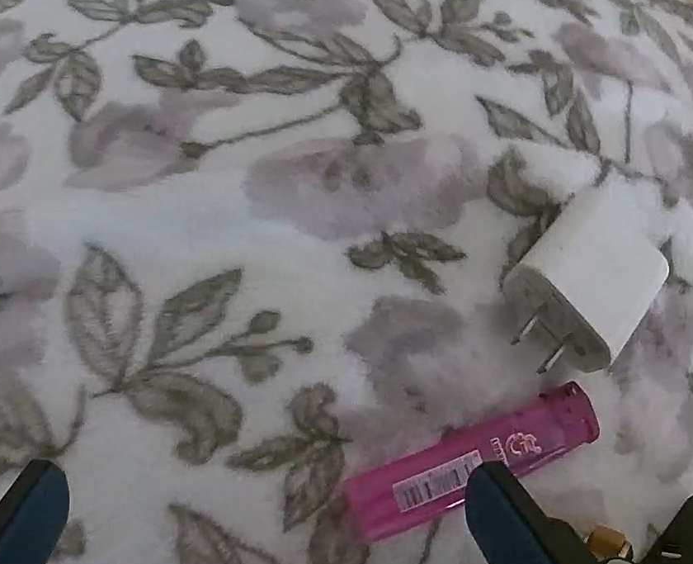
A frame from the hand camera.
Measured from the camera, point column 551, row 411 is 0.14 meters away.
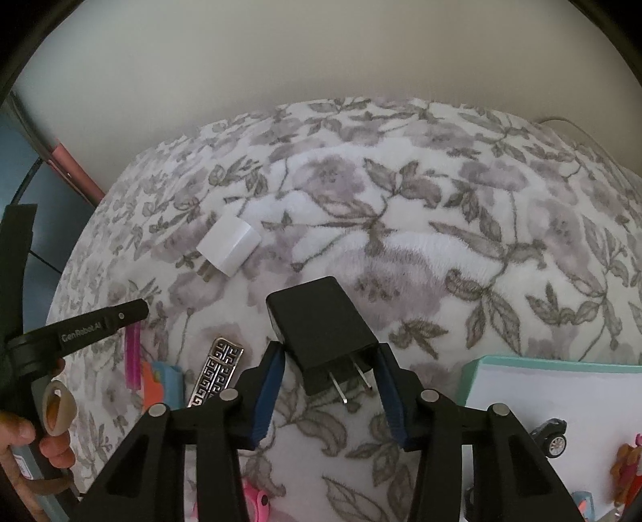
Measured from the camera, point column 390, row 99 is 0.29 meters away.
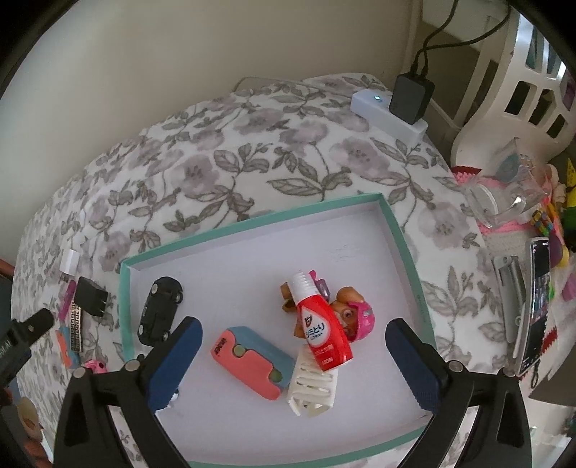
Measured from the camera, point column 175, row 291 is 0.20 meters away.
